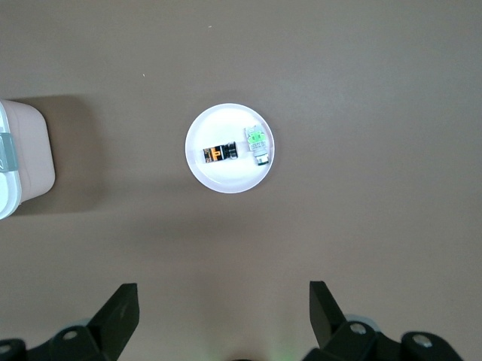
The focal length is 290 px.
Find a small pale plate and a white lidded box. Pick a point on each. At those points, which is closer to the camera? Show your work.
Small pale plate: at (226, 184), depth ≈ 62.4 cm
White lidded box: at (22, 158), depth ≈ 53.2 cm
Depths: 53.2 < 62.4
Closer to the camera: white lidded box
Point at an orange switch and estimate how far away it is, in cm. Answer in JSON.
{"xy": [221, 153], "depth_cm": 58.4}
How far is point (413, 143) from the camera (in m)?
0.592
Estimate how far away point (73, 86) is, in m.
0.613
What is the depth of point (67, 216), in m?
0.663
